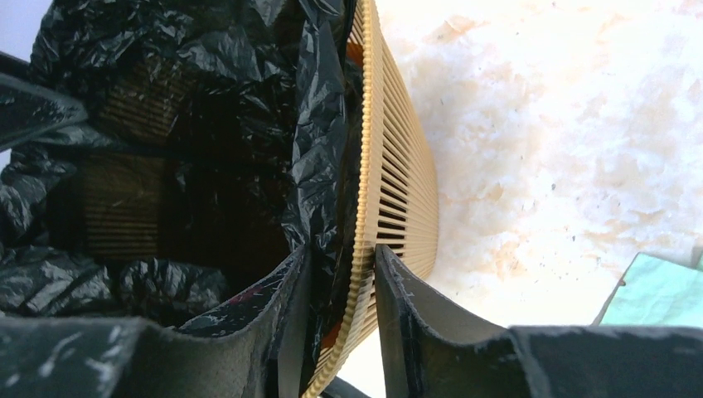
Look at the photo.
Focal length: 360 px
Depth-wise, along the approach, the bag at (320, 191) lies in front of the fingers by 13 mm.
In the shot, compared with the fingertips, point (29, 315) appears lower.
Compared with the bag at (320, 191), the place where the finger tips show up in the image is lower.
